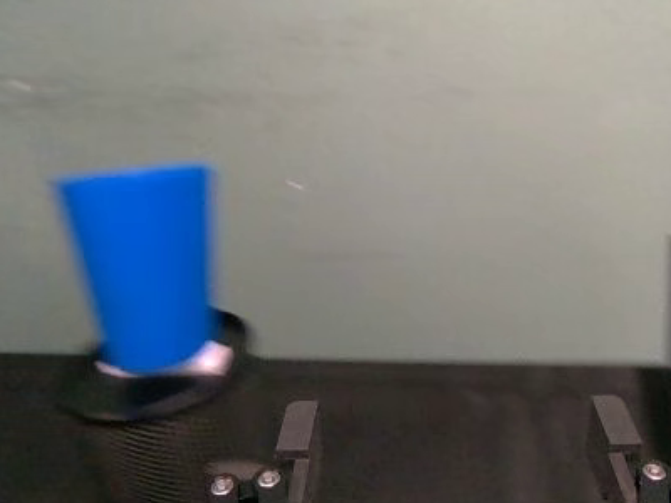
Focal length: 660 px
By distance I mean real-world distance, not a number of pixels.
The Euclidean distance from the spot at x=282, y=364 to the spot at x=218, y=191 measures 36 cm.
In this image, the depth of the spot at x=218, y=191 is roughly 79 cm.
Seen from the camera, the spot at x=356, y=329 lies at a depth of 81 cm.
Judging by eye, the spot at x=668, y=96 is 61 cm from the camera.
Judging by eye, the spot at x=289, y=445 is 15 cm from the camera.
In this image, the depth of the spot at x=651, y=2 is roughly 58 cm.
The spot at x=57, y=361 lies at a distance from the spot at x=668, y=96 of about 59 cm.
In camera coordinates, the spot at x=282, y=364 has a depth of 48 cm.
